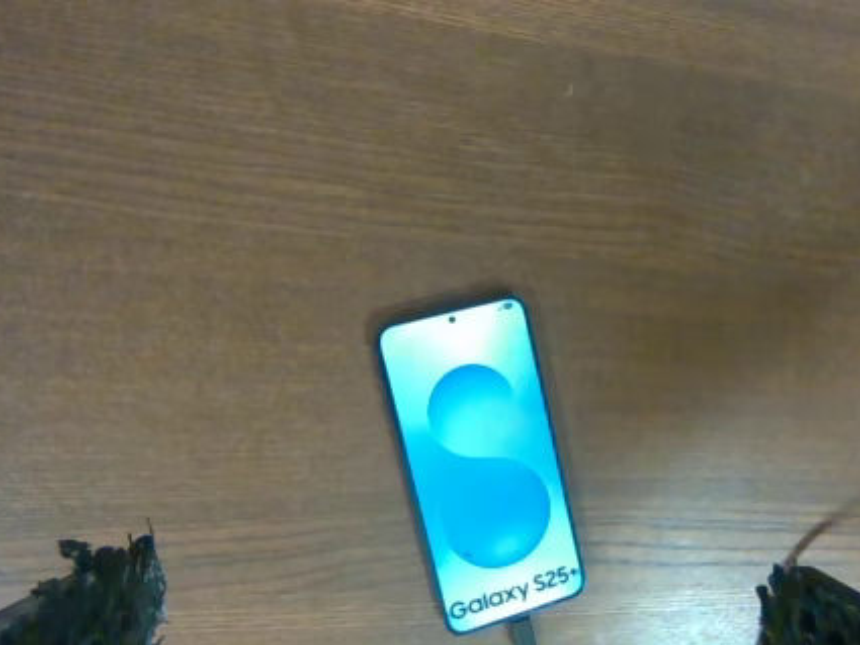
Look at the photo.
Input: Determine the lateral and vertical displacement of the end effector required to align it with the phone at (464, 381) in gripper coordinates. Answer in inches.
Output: left by 0.2 inches / down by 2.9 inches
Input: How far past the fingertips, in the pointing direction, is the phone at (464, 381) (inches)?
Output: 8.3 inches
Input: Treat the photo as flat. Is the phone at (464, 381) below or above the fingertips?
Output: above
